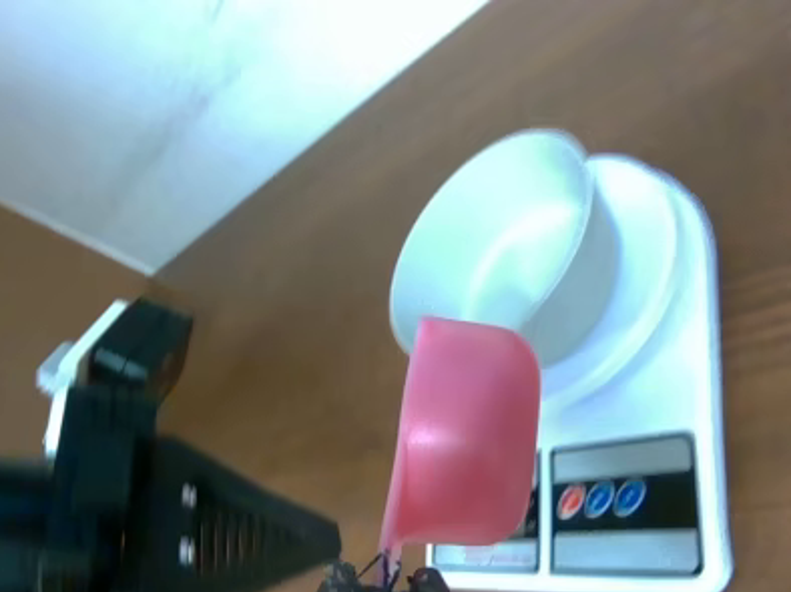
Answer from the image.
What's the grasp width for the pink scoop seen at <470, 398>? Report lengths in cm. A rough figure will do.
Around 2 cm across.
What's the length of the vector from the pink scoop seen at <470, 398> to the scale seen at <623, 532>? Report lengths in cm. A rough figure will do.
Somewhere around 19 cm.
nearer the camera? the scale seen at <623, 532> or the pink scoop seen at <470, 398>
The pink scoop is nearer the lens.
